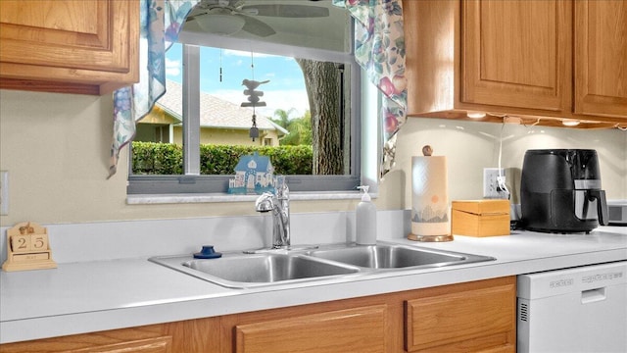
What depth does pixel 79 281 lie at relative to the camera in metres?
1.46

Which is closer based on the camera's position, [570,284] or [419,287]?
[419,287]

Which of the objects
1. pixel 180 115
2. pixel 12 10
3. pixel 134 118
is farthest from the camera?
pixel 180 115

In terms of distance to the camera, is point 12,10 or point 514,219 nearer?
point 12,10

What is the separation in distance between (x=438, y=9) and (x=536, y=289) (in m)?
1.09

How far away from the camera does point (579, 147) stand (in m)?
3.15

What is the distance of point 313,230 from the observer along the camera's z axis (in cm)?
221

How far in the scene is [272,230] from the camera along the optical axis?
2.08 metres

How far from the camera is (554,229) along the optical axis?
257 centimetres

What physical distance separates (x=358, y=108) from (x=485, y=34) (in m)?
0.57

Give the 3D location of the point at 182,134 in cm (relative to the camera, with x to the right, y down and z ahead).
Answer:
(-46, -15, 213)

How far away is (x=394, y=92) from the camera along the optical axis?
234 centimetres

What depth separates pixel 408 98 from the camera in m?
2.44

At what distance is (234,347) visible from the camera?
4.42 ft

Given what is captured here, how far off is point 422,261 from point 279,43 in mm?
968

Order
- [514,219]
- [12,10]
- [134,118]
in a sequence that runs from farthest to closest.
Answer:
[514,219], [134,118], [12,10]

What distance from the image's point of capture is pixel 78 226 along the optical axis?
179 centimetres

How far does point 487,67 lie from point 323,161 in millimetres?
730

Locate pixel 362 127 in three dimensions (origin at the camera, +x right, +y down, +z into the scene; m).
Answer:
(0.20, -0.20, 2.48)

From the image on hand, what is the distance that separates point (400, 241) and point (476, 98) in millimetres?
606

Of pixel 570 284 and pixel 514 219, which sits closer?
pixel 570 284

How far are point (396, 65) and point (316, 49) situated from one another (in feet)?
1.04

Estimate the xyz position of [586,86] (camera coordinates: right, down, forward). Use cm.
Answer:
(115, -38, 257)
